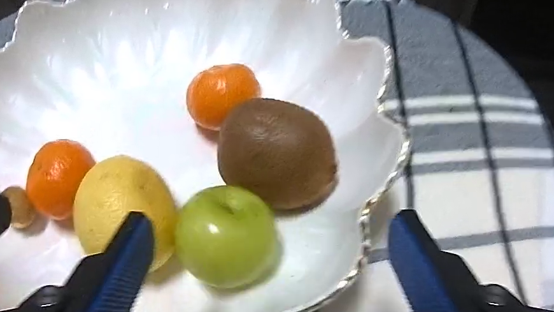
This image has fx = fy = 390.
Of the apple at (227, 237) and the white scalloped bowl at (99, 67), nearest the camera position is the apple.
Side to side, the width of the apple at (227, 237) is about 1.8 inches.
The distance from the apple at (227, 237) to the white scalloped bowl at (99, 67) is 7.3 inches.
